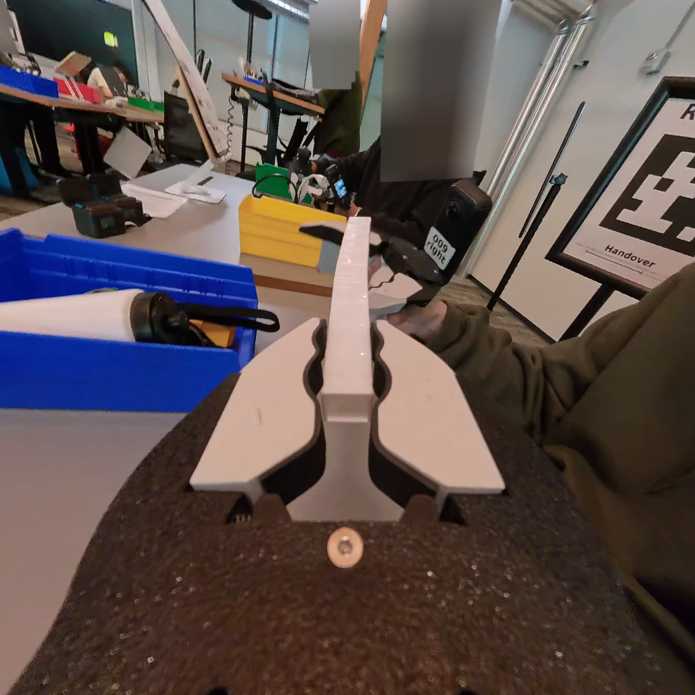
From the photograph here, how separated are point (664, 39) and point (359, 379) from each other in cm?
384.2

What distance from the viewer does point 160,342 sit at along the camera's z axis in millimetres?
273

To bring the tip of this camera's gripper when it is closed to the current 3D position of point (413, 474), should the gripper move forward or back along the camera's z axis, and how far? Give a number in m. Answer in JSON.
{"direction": "back", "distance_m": 0.078}

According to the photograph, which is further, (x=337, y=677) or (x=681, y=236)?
(x=681, y=236)

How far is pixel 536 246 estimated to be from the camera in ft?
9.810

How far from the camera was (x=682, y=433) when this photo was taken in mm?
282

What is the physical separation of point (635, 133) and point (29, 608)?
0.950 meters

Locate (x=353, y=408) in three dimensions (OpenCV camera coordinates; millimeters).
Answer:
(2, 23, 111)

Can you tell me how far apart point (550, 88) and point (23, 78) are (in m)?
4.373

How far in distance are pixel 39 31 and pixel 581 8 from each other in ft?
21.961

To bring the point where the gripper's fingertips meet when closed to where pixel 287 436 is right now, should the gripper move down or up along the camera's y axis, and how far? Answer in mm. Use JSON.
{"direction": "down", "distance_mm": 33}

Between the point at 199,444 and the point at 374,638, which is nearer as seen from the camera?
the point at 374,638

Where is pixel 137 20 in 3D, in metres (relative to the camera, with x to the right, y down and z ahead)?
(-3.374, -5.267, 4.690)

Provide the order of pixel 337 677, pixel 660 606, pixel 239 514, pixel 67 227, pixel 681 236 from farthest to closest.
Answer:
1. pixel 67 227
2. pixel 681 236
3. pixel 660 606
4. pixel 239 514
5. pixel 337 677

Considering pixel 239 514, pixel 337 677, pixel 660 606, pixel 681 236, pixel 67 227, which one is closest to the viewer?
pixel 337 677

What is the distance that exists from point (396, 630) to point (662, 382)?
41.0 cm

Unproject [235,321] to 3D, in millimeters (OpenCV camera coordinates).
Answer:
(-151, -34, 391)

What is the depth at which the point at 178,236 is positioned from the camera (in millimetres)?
693

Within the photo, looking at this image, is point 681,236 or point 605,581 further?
point 681,236

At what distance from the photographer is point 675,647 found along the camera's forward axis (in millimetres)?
240

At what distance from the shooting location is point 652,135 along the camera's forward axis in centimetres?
49.9

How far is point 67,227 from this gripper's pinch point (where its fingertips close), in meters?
0.741

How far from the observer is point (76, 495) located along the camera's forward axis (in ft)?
0.781

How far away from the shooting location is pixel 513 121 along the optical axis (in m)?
3.315

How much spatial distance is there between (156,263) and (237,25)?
723.7 centimetres

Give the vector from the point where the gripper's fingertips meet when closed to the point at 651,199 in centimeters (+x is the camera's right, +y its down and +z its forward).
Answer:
(53.4, -24.9, 36.9)

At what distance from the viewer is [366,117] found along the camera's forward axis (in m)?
4.183
